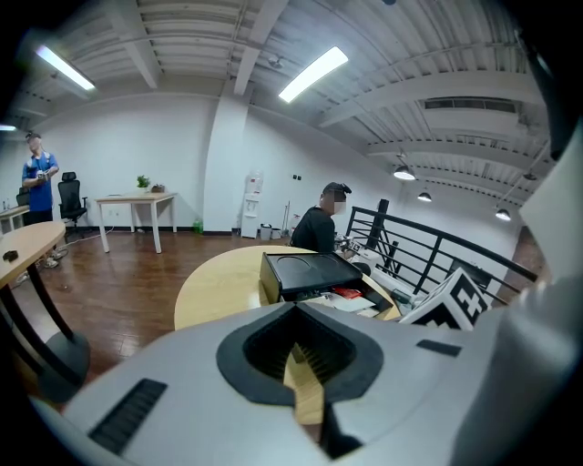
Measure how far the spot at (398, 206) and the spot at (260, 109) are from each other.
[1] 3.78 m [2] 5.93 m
[2] 5.93 m
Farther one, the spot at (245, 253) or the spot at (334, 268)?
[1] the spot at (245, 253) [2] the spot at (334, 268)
[1] the spot at (245, 253)
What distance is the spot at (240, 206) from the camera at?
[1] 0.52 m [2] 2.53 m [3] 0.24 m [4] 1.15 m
[2] 2.53 m
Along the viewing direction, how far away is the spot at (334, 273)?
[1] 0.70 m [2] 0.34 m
[2] 0.34 m
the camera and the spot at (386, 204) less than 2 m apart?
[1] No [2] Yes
[1] No
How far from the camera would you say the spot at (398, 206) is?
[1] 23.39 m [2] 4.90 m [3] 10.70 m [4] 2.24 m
[2] 4.90 m
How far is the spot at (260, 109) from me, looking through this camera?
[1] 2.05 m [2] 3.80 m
[1] 2.05 m
